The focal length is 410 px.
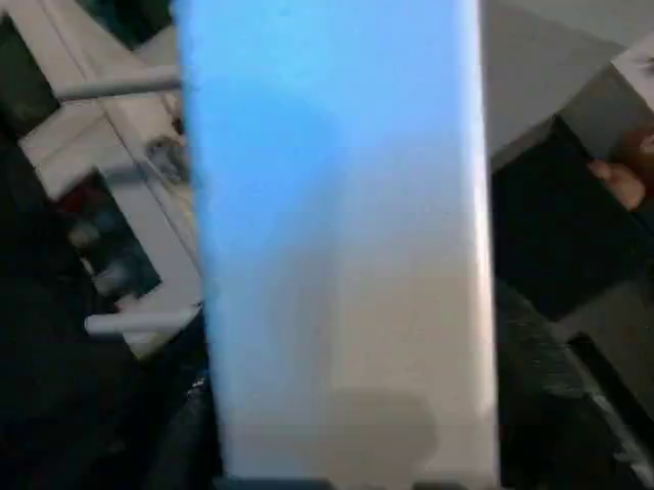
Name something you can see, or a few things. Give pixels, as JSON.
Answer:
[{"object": "table", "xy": [337, 234]}]

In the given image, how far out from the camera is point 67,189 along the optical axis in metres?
0.703
